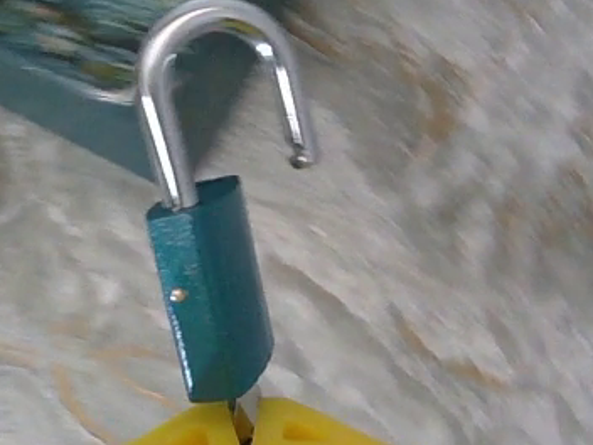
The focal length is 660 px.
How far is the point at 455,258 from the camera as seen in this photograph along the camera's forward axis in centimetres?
20.9

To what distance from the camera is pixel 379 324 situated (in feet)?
0.67

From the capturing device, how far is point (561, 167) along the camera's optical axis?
0.22m

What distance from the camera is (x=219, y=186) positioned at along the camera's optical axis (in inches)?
3.28

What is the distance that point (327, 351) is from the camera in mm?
199

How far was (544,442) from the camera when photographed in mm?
195

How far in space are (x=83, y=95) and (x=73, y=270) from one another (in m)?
0.08

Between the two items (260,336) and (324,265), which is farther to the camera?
(324,265)

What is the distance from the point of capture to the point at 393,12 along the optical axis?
22.9 cm

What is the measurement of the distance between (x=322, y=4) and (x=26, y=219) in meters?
0.12

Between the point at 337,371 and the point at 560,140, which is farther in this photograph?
the point at 560,140

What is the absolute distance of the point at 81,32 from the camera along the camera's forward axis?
138 millimetres

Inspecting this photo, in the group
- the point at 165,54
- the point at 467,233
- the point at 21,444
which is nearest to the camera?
the point at 165,54

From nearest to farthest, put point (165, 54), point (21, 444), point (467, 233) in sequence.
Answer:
point (165, 54) → point (21, 444) → point (467, 233)

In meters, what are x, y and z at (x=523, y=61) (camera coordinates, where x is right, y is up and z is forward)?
(0.076, 0.054, 0.226)

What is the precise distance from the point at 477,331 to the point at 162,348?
94 millimetres

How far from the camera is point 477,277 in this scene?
0.21 m

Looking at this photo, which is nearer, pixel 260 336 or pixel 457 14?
pixel 260 336

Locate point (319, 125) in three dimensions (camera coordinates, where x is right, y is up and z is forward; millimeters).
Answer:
(7, 32, 218)

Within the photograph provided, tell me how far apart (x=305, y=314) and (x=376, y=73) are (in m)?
0.08

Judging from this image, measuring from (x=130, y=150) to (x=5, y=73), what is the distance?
45 millimetres

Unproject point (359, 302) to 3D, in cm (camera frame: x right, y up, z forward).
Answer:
(1.9, -2.4, 20.5)

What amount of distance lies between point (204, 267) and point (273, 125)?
144 mm
